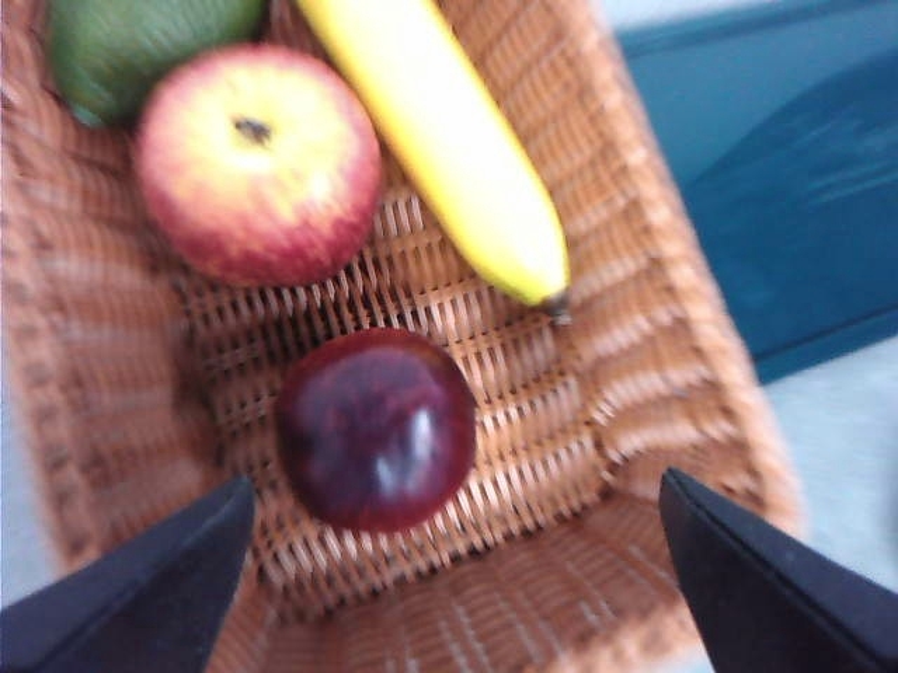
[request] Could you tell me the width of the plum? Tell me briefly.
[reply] The real width of the plum is roughly 5.7 cm.
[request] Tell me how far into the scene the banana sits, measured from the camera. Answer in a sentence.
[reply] Along the camera's viewing axis, the banana is 20.7 cm out.
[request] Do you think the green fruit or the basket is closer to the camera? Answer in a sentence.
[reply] Comparing how far the green fruit and the basket are from the camera, the nearer is the green fruit.
